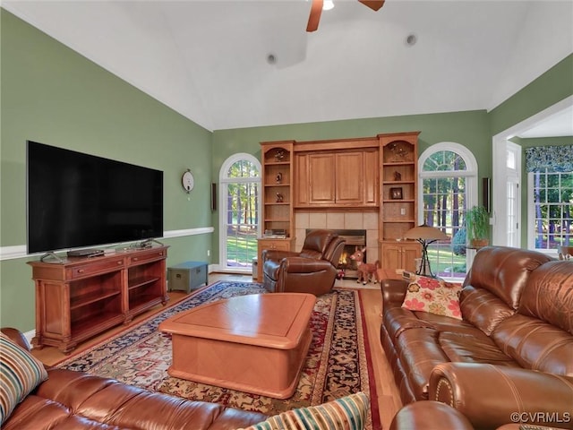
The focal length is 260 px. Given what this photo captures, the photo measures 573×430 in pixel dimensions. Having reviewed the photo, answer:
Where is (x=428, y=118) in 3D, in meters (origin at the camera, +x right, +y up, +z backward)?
(2.63, 1.79, -4.88)

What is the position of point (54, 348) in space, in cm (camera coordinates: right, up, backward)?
(-218, -125, -247)

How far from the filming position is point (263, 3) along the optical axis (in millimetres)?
3555

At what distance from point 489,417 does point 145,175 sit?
379 centimetres

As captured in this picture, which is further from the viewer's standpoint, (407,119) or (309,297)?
(407,119)

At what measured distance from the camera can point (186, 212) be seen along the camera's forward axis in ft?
16.0

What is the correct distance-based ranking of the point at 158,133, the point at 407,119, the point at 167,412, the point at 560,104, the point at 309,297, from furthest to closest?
the point at 407,119, the point at 158,133, the point at 560,104, the point at 309,297, the point at 167,412

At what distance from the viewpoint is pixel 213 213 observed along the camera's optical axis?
577 cm

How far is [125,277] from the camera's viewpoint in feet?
9.61

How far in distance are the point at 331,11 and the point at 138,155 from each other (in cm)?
339

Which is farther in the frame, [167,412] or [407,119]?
[407,119]

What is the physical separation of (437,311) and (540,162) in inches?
216

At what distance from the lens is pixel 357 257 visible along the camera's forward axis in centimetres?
478

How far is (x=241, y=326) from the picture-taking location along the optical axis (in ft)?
6.35

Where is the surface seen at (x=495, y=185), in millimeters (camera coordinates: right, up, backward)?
(3585, 499, -4512)

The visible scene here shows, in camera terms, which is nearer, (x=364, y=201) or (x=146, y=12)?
(x=146, y=12)

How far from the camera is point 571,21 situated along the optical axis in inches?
110

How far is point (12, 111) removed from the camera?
2377 mm

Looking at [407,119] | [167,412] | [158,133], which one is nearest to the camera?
[167,412]

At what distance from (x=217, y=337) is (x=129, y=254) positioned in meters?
1.80

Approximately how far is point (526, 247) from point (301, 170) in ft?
16.2

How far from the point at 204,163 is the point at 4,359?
15.6ft

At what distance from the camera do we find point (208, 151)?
5.66 metres
